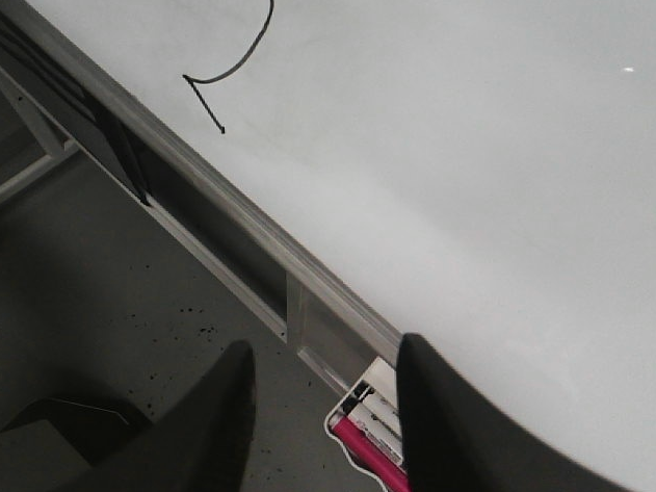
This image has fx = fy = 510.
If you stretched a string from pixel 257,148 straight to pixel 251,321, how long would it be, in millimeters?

883 millimeters

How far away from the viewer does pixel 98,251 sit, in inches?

46.8 inches

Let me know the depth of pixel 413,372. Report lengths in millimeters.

99 millimeters

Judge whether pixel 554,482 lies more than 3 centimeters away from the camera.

Yes

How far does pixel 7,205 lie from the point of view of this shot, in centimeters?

120.7 centimeters

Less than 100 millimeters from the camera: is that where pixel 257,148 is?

No

